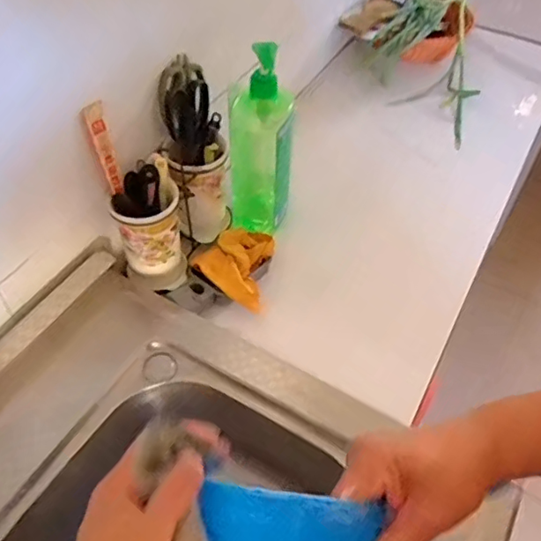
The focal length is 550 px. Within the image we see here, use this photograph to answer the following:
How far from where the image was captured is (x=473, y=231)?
1.116m

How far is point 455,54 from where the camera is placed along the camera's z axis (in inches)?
43.58

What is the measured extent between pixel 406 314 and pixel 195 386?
744 millimetres

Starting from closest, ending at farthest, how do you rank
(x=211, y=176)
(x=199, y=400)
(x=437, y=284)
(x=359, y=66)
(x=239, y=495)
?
(x=239, y=495), (x=199, y=400), (x=211, y=176), (x=359, y=66), (x=437, y=284)

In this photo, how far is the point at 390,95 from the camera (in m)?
1.072

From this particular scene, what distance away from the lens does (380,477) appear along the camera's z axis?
324 millimetres

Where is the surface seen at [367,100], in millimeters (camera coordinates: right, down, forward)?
(186, -324, 1059)

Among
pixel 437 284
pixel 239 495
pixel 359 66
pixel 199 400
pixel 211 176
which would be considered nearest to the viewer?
pixel 239 495

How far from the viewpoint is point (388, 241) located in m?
1.191

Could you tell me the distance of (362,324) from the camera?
130.1cm

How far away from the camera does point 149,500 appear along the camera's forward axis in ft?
1.065

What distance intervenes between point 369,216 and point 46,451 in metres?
0.791

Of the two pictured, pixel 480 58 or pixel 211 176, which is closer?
pixel 211 176

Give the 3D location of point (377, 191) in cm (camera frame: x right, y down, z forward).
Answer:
(21.9, -16.1, 113.3)

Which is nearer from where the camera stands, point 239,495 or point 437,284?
point 239,495

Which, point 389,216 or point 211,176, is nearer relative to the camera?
point 211,176

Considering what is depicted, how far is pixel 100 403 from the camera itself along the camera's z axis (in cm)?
64.0

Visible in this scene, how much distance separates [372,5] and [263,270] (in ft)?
2.190

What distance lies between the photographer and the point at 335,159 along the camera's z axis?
1.114m

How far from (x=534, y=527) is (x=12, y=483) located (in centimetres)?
56.2

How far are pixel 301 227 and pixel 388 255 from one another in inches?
7.79

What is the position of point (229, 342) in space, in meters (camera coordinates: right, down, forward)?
(-0.048, 0.084, 0.649)

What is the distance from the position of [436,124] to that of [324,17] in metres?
0.294
